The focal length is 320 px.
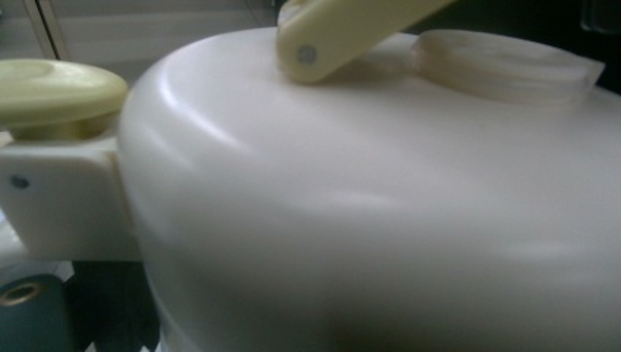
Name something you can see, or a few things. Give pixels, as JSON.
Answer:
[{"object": "round container", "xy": [381, 220]}]

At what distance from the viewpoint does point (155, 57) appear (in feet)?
4.063

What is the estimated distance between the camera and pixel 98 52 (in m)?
1.108

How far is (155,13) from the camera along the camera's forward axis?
116.4 cm

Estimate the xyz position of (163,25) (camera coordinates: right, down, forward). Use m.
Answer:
(-0.558, -0.570, 1.195)

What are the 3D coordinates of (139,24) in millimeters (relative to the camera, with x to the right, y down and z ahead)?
(-621, -552, 1146)

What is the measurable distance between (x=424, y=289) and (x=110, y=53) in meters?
1.390

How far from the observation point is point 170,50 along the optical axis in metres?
1.258

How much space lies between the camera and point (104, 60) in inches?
44.54

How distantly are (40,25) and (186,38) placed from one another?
45.9cm

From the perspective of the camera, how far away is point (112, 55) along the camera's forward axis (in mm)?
1138

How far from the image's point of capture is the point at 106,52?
1.121 m

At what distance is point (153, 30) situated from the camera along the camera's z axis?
1182 millimetres
